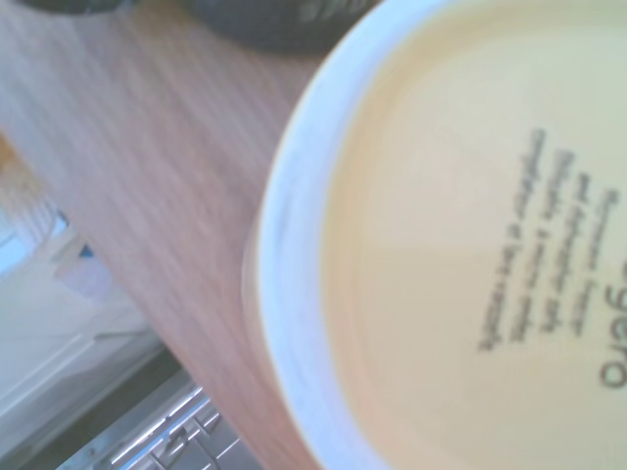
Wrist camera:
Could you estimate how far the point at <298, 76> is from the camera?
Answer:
0.199 metres
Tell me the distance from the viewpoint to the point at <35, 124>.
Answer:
0.188 metres
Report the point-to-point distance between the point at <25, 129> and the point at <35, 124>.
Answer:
0.003 metres
